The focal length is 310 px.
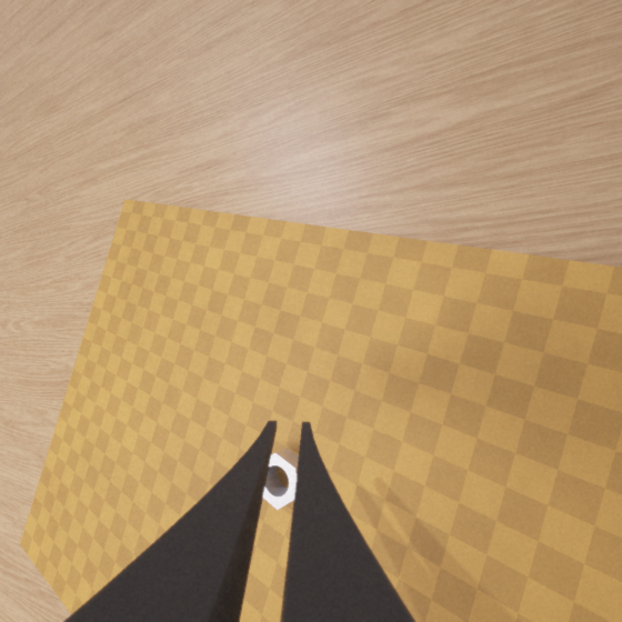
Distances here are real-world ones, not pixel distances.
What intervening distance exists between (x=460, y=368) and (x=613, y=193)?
0.341ft

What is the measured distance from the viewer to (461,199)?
169 mm

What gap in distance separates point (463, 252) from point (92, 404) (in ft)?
1.052

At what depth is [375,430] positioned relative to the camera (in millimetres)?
170

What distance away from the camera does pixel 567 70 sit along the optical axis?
15.6 cm

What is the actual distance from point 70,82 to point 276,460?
1.694 feet

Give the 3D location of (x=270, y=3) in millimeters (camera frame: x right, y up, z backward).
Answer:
(-33, 252, -256)

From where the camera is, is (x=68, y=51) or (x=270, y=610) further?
(x=68, y=51)

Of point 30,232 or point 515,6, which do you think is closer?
point 515,6

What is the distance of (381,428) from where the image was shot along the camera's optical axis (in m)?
0.168

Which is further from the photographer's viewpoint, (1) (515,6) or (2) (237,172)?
(2) (237,172)

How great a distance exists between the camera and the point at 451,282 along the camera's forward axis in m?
0.164

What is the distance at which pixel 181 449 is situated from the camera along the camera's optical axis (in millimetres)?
227

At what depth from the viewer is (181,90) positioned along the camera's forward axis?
0.291 meters

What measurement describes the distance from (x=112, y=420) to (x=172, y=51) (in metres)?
0.352

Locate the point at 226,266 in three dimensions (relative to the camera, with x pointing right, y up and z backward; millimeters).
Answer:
(-64, 34, -234)

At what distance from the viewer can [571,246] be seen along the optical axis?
14.5 cm
